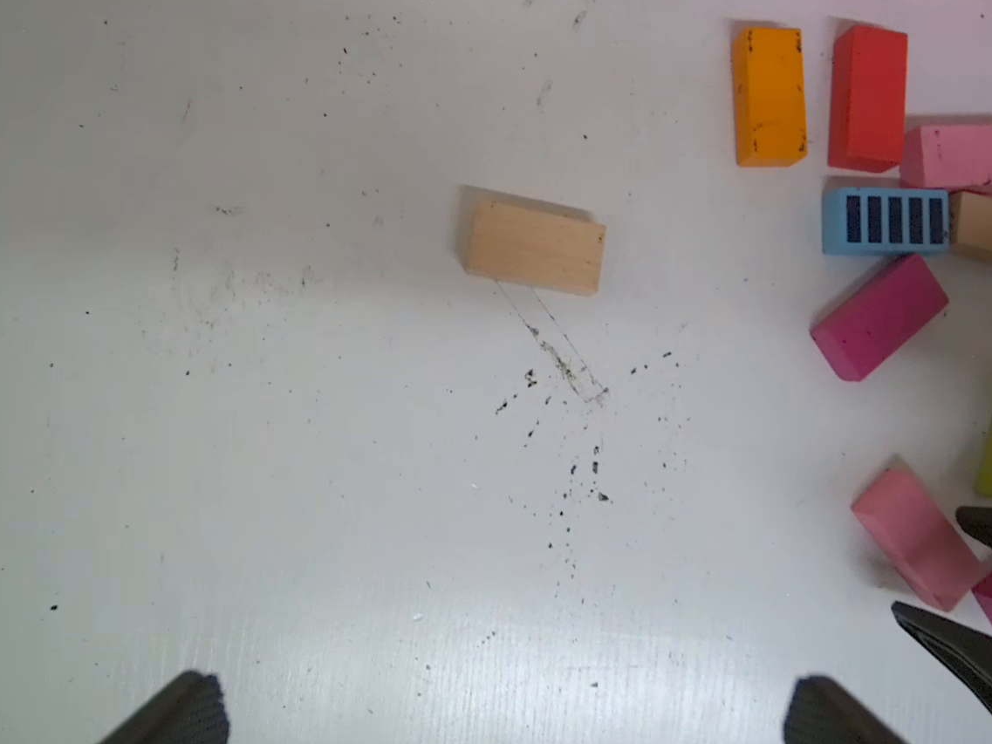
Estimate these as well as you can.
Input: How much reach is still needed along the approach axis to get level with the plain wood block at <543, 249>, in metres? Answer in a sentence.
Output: To be level with the plain wood block at <543, 249>, the gripper must still advance 0.189 m.
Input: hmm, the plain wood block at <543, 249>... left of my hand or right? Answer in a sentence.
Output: Relative to the end effector, the plain wood block at <543, 249> falls on the right.
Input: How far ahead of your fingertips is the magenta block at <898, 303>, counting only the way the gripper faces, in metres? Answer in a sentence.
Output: Counting only the direction the gripper points, the magenta block at <898, 303> is ahead of the jaw tips by 0.196 m.
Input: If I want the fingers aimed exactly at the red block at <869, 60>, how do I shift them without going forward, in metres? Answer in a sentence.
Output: For the TCP to aim directly at the red block at <869, 60>, the required in-plane correction is 0.171 m right and 0.087 m up.
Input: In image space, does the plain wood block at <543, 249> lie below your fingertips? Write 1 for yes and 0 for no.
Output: 0.
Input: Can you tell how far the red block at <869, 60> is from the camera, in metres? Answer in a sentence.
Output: As far as I can tell, the red block at <869, 60> is 0.277 m from the camera.
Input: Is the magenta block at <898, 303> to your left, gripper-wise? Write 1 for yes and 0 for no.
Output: 0
